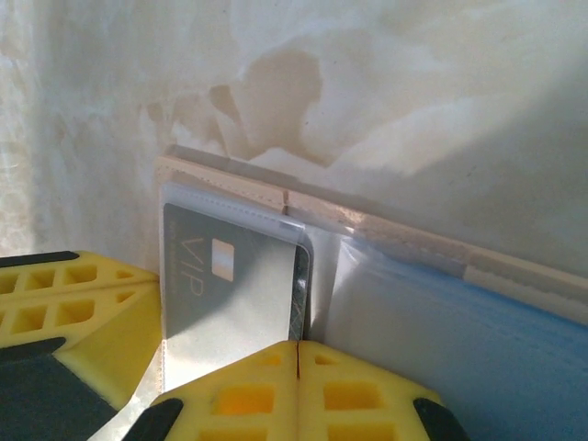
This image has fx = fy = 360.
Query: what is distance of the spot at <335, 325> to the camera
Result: 0.089 m.
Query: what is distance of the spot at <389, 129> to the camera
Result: 0.073 m.
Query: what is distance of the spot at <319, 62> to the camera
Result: 0.080 m.
